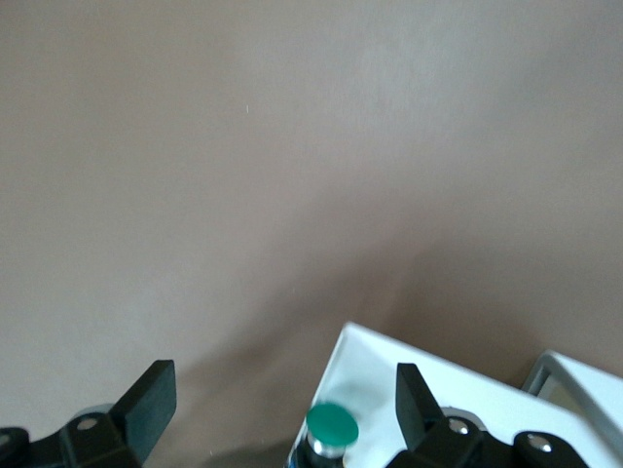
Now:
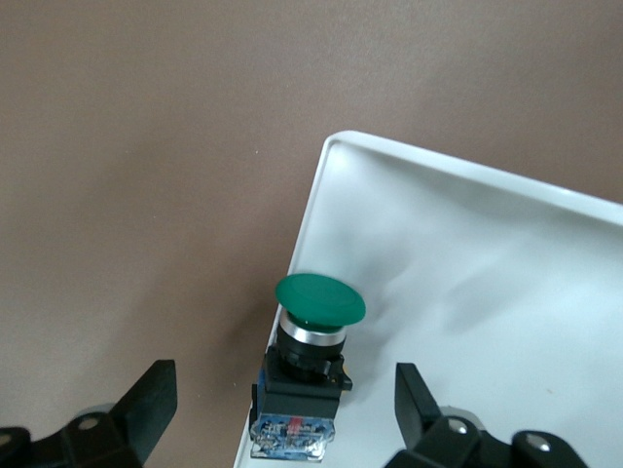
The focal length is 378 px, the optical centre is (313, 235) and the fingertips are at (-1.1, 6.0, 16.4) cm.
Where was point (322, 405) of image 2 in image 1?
out of view
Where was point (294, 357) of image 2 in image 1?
[313, 460]
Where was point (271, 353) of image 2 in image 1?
[299, 449]
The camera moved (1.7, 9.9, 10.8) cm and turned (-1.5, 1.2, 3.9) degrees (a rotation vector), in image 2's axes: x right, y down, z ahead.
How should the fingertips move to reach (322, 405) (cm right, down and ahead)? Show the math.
Same point in image 1: out of view, so can't triangulate
Depth by eye ≈ 19.1 cm
Right of the camera = (x - centre x) * depth / focal length = (322 - 313) * 19.1 / 378 = 0.5 cm
Down from the camera = (y - centre y) * depth / focal length = (405 - 235) * 19.1 / 378 = 8.6 cm
From the fingertips = (right, down, depth) - fingertips = (0.5, 8.6, 19.1) - (-1.1, 6.0, 16.4) = (1.6, 2.6, 2.7) cm
Is that point where the fingertips would close? no
